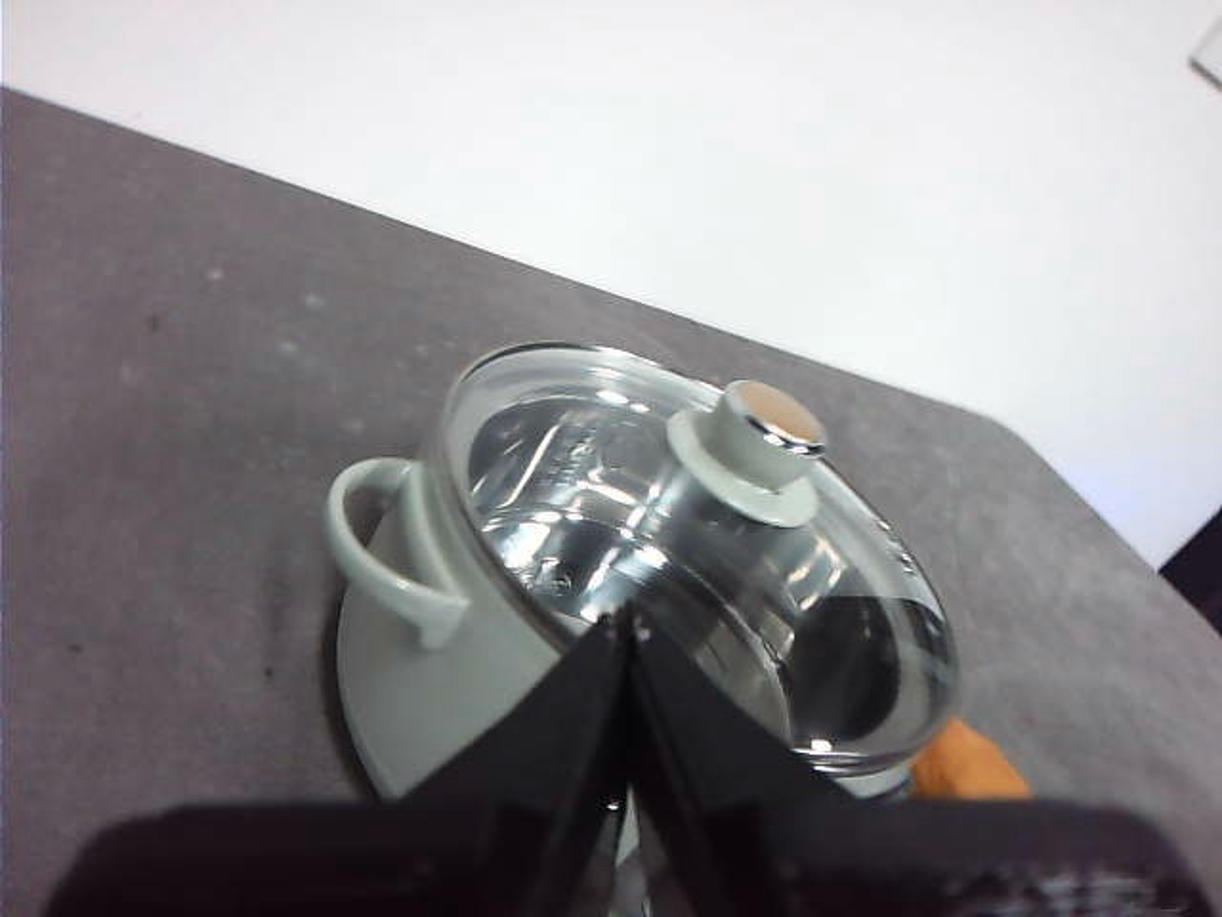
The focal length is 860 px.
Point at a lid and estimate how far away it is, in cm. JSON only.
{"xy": [617, 478], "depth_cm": 44.1}
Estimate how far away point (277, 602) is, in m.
0.394
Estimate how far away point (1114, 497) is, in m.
1.412
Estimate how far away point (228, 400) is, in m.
0.487
